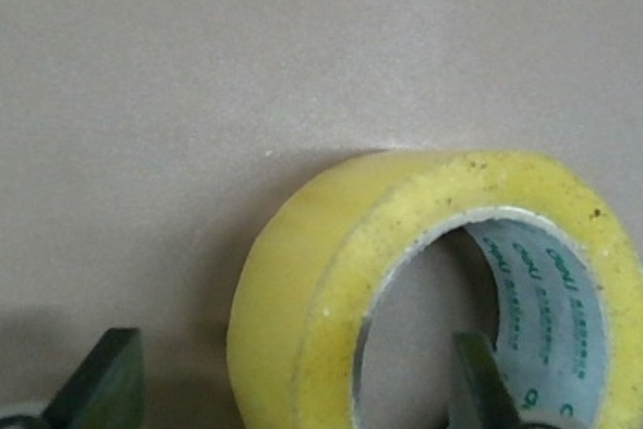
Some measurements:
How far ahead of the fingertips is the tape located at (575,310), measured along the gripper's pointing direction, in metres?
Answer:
around 0.03 m
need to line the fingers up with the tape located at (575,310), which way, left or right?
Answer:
right
